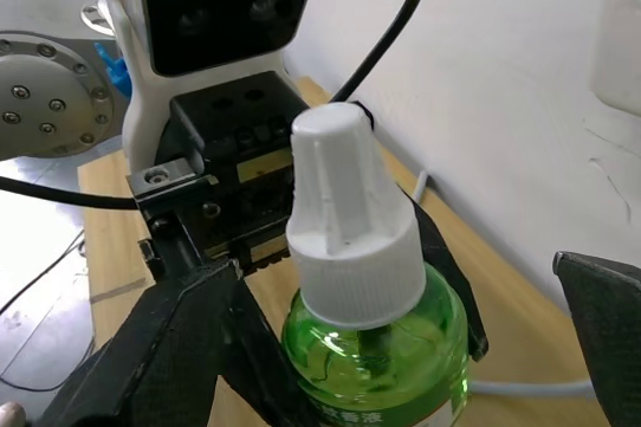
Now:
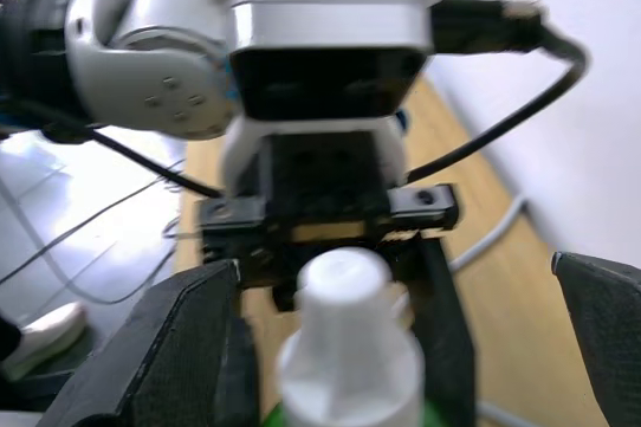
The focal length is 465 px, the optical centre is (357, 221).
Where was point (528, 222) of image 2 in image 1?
[438, 196]
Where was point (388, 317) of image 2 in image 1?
moved
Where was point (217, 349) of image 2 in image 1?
on the gripper
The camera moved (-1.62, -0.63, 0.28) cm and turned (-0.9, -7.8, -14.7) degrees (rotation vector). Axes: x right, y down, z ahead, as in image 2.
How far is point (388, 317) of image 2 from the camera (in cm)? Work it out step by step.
In image 1: it moved, so can't triangulate
Depth ≈ 8.5 cm
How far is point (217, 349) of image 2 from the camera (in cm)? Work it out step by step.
In image 1: it moves with the camera, so can't triangulate
Depth ≈ 8.6 cm
